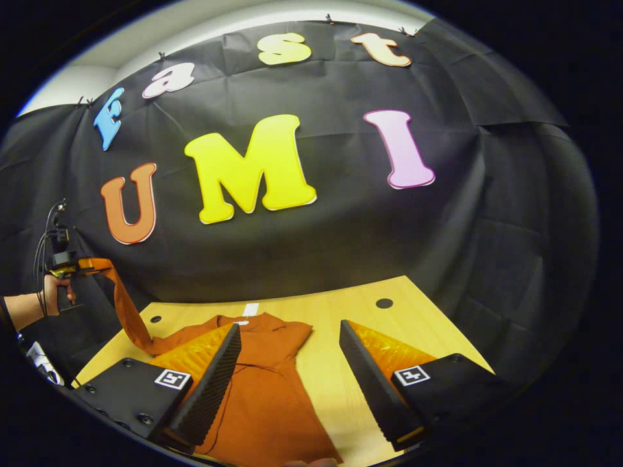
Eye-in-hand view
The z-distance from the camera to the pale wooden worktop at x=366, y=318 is 537 mm.
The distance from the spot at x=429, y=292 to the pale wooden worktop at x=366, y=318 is 390 mm.
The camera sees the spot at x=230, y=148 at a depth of 538 mm.
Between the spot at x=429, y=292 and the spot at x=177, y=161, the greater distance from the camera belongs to the spot at x=429, y=292.
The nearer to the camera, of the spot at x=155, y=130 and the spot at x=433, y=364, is the spot at x=433, y=364.
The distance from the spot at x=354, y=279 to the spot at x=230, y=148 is 633 mm.
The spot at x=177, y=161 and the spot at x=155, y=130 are 197 mm apart.
